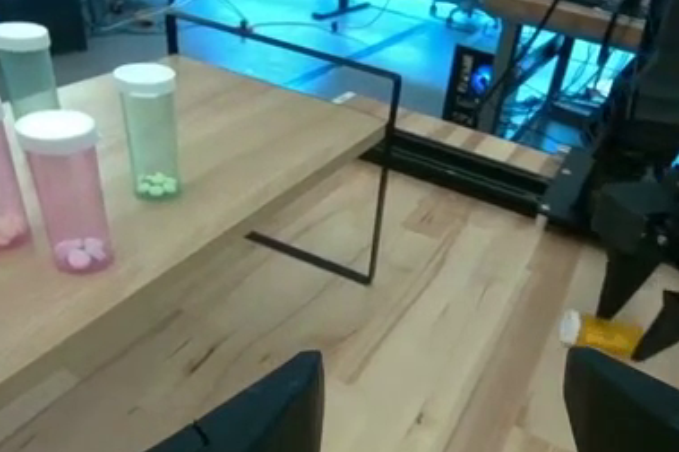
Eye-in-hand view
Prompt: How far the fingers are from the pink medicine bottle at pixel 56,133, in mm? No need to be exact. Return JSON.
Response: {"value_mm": 179}

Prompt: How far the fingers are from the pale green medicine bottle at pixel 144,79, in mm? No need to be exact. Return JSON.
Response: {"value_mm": 228}

